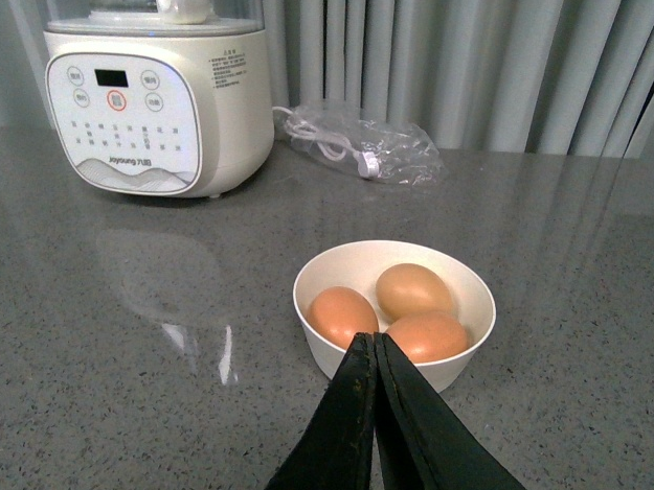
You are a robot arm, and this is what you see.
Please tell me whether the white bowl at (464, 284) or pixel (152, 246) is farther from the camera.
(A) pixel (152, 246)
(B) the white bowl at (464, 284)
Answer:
A
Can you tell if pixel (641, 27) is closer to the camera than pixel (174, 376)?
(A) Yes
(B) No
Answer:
B
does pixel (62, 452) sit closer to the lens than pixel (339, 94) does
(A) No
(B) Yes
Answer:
B
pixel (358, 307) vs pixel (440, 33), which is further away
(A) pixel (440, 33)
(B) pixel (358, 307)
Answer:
A
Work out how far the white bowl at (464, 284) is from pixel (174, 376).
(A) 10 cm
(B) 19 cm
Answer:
B
